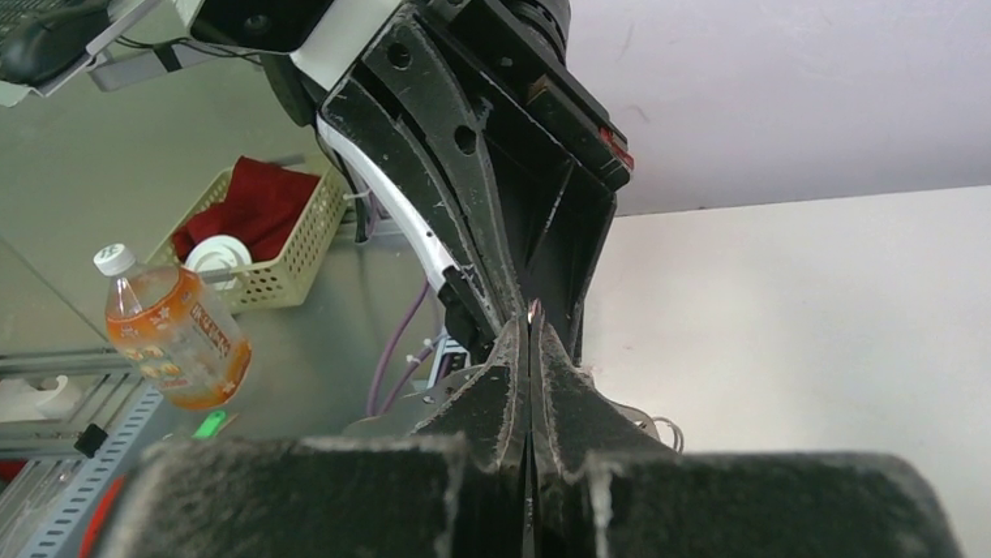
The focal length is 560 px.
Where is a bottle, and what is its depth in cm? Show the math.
Position in the image: (175, 333)
Edges: (97, 252), (235, 390)
Span in pixels = √((235 − 97)² + (390 − 252)²) = 195 px
Actual span ≈ 19.7 cm
Depth = focal length × actual span / span in pixels = 560 × 19.7 / 195 = 56.6 cm
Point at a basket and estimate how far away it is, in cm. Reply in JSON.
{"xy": [271, 282], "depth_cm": 71.2}
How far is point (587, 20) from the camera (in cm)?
66.3
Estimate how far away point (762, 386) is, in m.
0.535
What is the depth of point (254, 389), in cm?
64.4
